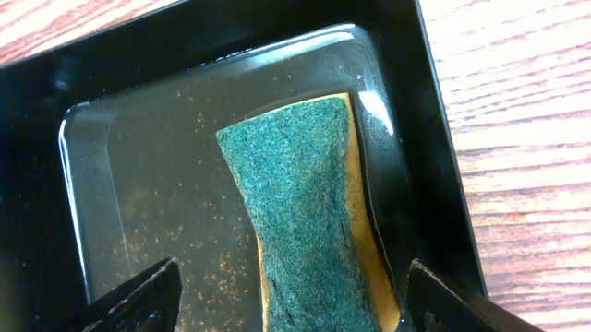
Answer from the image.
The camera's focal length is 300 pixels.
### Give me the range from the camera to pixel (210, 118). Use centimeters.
14.5 cm

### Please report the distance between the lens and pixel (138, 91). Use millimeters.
153 mm

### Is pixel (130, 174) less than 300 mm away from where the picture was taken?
yes

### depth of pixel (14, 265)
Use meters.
0.130 m

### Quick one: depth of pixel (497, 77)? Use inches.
4.8 in

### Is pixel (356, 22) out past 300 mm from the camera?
no

